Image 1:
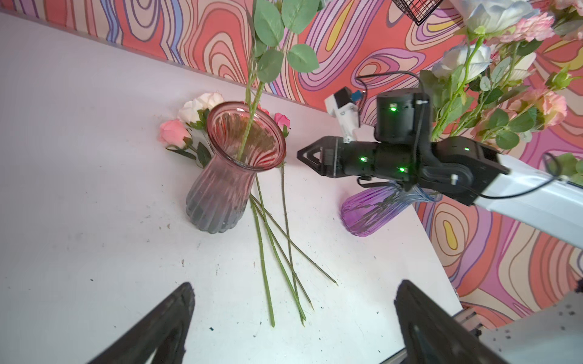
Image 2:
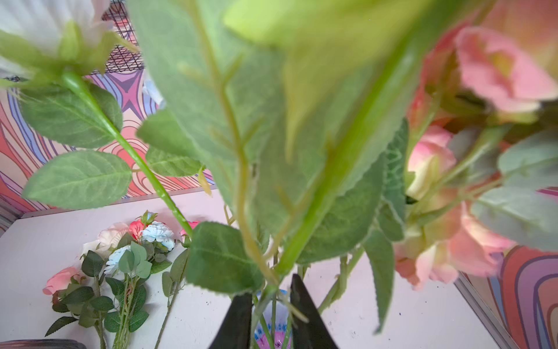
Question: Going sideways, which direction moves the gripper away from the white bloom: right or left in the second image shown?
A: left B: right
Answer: B: right

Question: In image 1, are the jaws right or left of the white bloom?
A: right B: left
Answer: B: left

